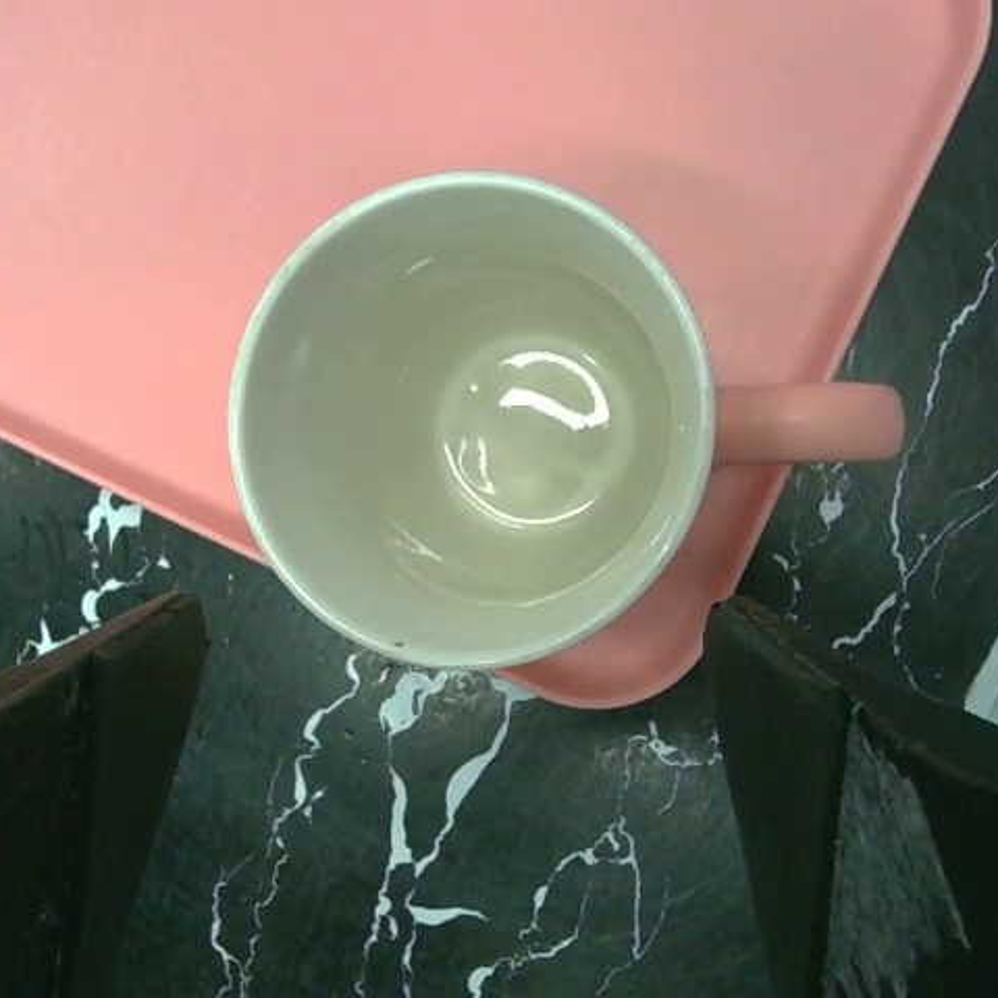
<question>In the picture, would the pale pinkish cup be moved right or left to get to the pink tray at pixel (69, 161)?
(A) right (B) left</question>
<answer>B</answer>
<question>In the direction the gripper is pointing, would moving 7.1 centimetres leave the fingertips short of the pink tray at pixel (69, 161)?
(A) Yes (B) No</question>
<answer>A</answer>
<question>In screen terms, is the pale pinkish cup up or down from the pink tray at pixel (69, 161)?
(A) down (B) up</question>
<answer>A</answer>
